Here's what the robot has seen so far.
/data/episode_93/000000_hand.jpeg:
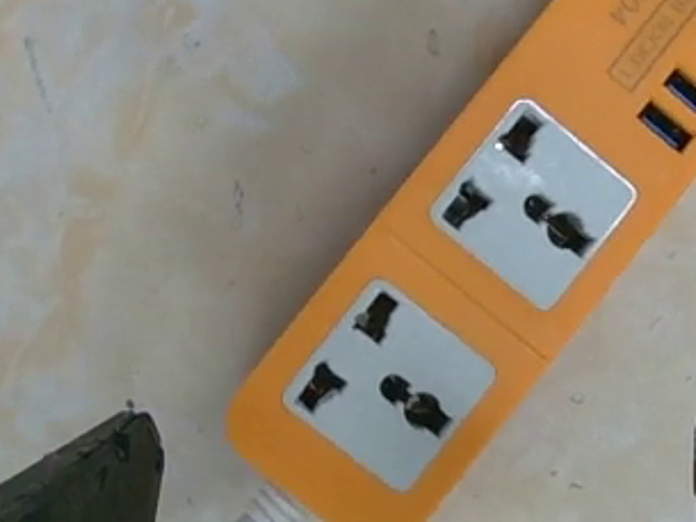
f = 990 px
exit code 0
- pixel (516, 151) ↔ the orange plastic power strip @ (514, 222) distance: 15 mm
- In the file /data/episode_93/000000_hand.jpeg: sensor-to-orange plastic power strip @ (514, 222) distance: 209 mm
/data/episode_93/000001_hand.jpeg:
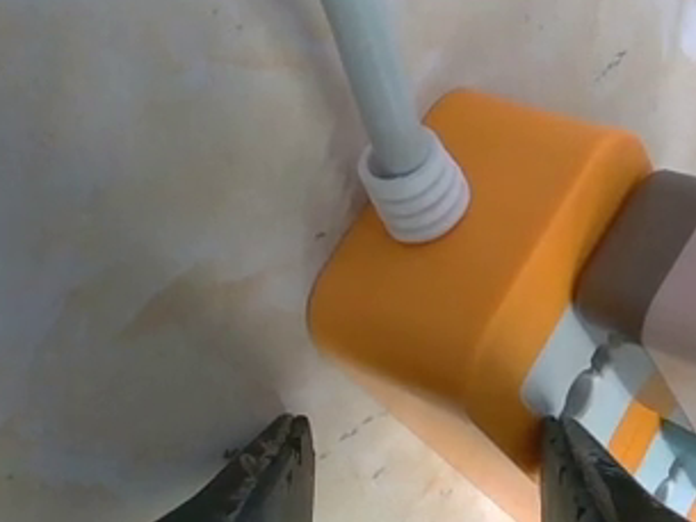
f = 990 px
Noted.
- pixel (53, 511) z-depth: 126 mm
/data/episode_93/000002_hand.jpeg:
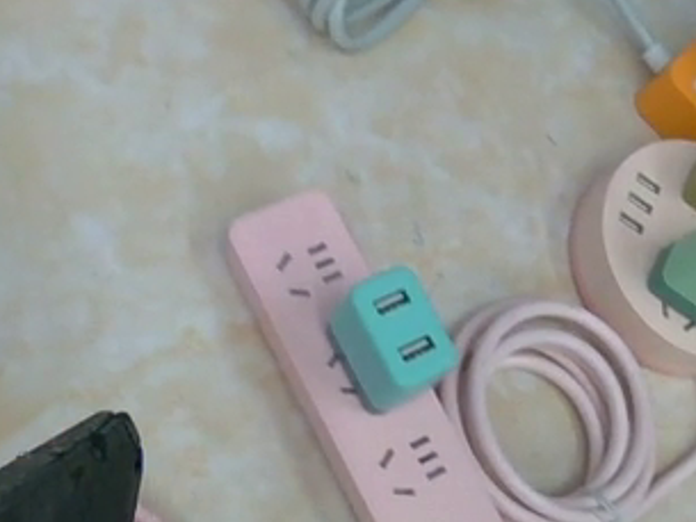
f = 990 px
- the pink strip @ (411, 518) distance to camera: 355 mm
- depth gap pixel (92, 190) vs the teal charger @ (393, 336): 68 mm
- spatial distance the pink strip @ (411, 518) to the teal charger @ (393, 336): 74 mm
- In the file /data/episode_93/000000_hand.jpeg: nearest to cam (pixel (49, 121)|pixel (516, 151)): pixel (516, 151)
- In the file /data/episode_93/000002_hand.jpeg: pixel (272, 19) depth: 449 mm
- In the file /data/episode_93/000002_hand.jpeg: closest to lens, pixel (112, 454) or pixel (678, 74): pixel (112, 454)
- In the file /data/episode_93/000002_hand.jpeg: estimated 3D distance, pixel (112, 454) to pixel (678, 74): 400 mm
